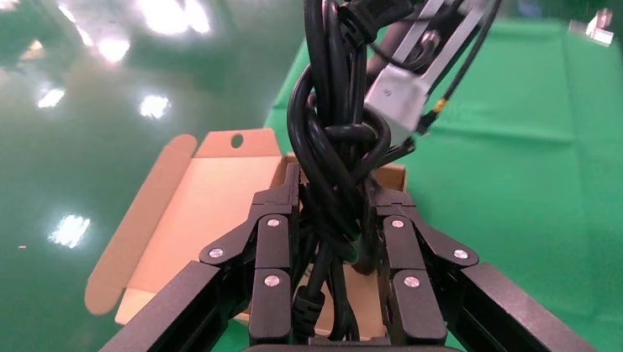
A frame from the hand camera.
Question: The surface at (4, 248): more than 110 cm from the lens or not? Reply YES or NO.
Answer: NO

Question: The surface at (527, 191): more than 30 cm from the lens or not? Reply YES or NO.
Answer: YES

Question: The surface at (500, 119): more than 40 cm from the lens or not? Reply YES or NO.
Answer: YES

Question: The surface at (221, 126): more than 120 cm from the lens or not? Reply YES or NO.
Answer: NO

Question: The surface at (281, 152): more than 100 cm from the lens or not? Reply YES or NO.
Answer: NO

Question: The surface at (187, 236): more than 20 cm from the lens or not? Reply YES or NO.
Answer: YES

